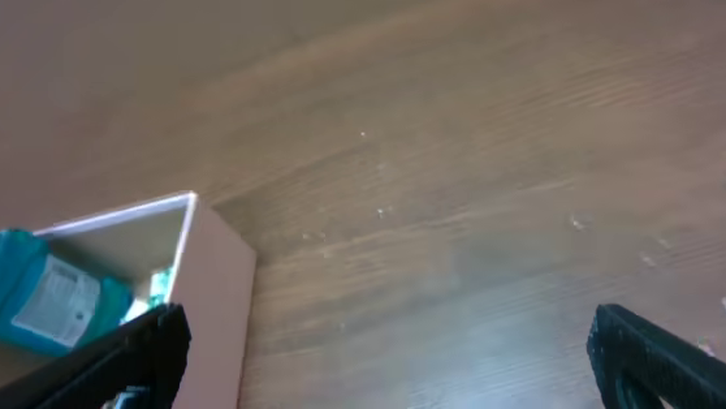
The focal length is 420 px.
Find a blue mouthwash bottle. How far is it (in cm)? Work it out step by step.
Location: (46, 305)
Edges: (35, 350), (55, 257)
Span in pixels = sqrt((55 - 35)^2 + (350 - 257)^2) = 95 px
True span: about 7.2 cm
Depth = focal length * true span / span in pixels = 420 * 7.2 / 95 = 31.8 cm
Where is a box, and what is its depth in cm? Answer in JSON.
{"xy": [154, 235], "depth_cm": 37.0}
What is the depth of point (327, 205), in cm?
42.3
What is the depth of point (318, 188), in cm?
44.1
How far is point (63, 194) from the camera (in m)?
0.566
